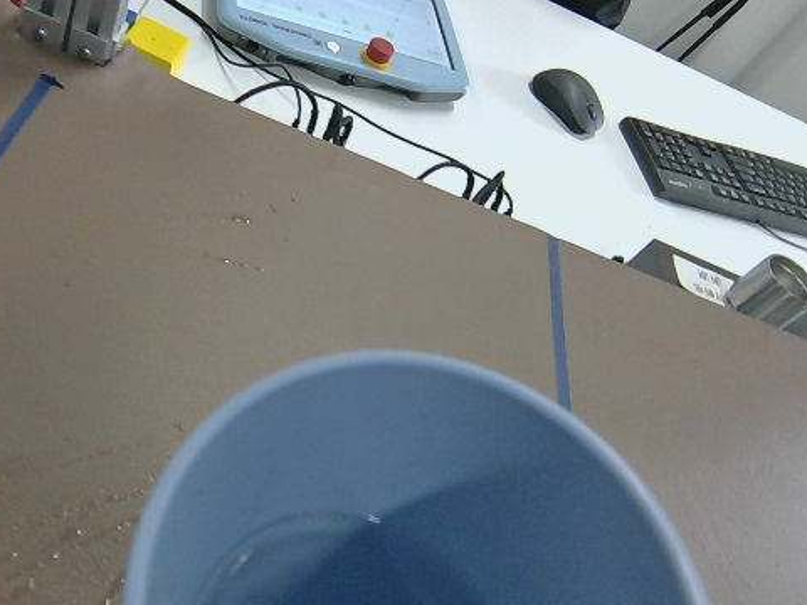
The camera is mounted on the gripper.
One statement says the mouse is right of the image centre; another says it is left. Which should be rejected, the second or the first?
the second
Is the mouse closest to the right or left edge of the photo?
right
